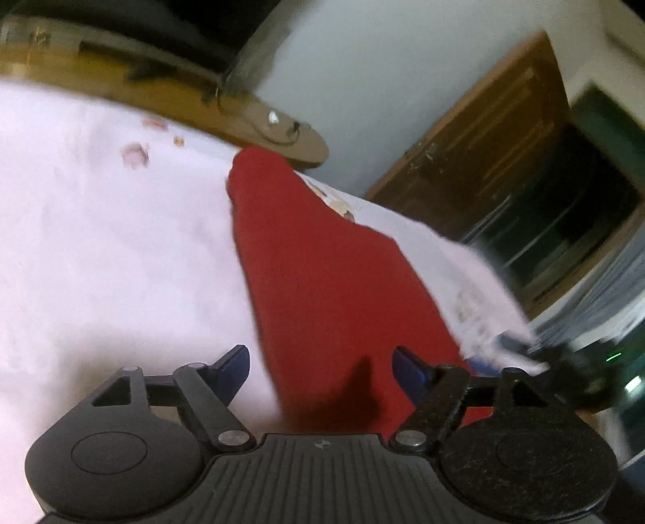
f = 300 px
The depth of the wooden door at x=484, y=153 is one hundred thirty-six centimetres.
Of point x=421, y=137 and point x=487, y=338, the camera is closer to point x=487, y=338.
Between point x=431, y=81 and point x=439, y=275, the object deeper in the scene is point x=431, y=81.
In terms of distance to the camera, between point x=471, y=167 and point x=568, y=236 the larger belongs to point x=568, y=236.
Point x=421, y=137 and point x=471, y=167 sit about thirty-six centimetres from each other.
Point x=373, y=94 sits one hundred three centimetres from the camera.
